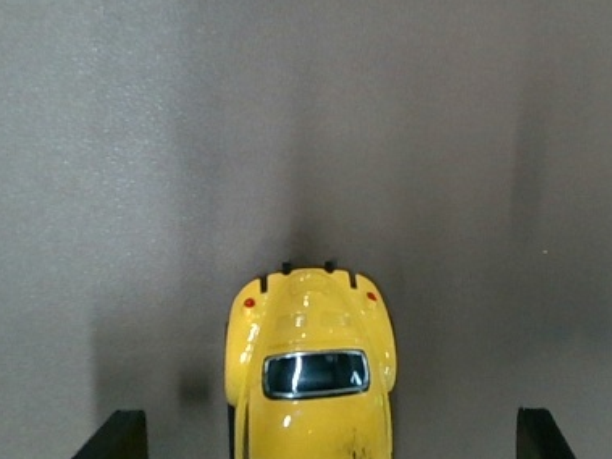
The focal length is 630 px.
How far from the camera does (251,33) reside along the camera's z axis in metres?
0.173

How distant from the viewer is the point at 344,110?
0.584 ft

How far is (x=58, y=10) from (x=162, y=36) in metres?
0.027

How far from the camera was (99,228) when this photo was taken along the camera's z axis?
0.588 feet

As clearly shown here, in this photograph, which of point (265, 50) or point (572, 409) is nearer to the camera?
point (265, 50)

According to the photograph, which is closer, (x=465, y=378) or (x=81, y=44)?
(x=81, y=44)

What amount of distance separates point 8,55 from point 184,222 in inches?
2.48

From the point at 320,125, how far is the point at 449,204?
45 millimetres

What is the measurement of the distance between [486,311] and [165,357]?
9.6cm

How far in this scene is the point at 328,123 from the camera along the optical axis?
0.585 feet

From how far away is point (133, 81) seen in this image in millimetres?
173

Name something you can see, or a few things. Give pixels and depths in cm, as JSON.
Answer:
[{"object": "yellow beetle car", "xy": [312, 435], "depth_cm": 15.4}]

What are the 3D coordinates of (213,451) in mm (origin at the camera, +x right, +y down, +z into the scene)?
(-26, 65, 192)

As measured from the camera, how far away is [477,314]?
0.191 meters

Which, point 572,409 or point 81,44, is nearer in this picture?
point 81,44

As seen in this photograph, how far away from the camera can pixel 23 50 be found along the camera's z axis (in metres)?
0.170

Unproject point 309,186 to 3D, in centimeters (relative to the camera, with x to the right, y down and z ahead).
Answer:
(0.1, -1.2, 18.1)

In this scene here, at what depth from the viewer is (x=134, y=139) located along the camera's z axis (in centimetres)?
17.6
